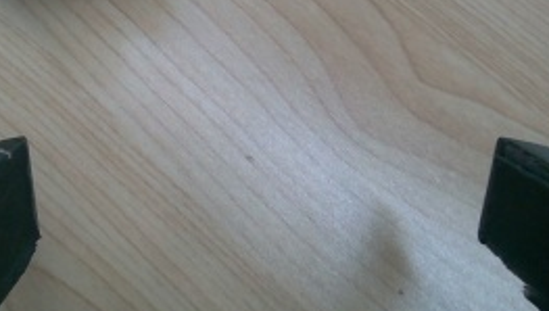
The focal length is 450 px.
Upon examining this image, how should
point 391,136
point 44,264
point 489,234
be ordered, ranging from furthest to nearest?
point 391,136
point 44,264
point 489,234

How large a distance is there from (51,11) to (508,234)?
0.137 meters

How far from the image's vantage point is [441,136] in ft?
0.453

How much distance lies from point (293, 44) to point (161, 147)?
0.052m

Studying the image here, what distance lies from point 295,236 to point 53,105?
0.080 metres

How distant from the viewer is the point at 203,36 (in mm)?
139

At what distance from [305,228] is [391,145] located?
0.115ft

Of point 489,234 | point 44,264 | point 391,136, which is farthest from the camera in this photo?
point 391,136

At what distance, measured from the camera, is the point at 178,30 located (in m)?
0.139

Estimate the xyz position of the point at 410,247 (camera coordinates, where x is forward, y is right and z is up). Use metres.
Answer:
(0.129, 0.036, -0.024)

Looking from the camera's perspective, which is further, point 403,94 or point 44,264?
point 403,94

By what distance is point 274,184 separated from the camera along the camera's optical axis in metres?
0.129

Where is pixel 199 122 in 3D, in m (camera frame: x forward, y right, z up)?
(0.131, -0.022, 0.010)

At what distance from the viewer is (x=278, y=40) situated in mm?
141

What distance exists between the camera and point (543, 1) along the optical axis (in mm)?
155

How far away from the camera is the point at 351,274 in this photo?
0.125 metres

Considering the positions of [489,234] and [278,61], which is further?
[278,61]

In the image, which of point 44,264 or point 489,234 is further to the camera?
point 44,264

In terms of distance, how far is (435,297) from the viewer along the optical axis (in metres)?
0.126

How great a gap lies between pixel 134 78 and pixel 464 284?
0.354 feet

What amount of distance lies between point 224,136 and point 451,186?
0.065 m

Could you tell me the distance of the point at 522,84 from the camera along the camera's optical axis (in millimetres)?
146

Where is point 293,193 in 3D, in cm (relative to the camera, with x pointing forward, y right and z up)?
(12.9, 0.5, -1.0)
